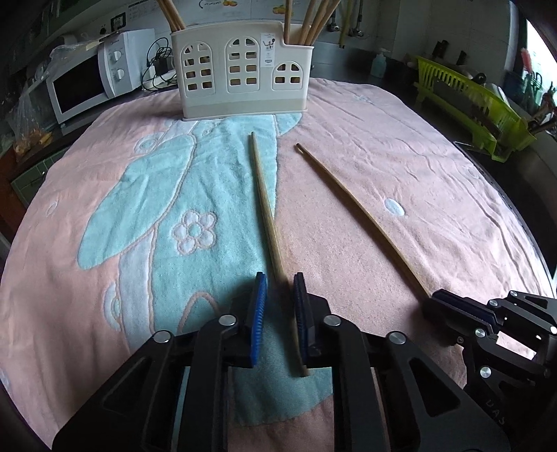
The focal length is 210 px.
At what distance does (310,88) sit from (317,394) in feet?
1.635

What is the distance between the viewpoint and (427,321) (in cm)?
11.1

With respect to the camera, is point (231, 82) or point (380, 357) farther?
point (231, 82)

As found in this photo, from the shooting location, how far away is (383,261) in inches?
5.56

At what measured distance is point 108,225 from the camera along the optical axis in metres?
0.147

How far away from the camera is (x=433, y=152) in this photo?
257 millimetres

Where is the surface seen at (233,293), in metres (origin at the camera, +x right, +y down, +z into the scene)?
(-0.029, 0.042, 0.124)

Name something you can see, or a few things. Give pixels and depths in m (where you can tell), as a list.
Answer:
- cream utensil holder (240, 73): 0.231 m
- soap bottle (379, 63): 0.710 m
- white microwave (84, 83)
- green dish rack (470, 104)

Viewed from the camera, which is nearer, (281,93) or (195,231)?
(195,231)

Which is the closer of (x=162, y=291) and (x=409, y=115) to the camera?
(x=162, y=291)

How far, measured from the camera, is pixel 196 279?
12.8cm

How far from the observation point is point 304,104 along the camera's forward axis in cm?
29.1

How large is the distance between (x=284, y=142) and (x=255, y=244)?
139 mm

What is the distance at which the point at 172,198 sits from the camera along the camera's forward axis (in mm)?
171

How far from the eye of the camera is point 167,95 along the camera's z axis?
0.376 m

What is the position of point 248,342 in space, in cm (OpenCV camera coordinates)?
(-1.2, 4.5, 7.2)

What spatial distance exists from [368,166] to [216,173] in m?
0.156

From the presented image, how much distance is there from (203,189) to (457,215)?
0.264 meters
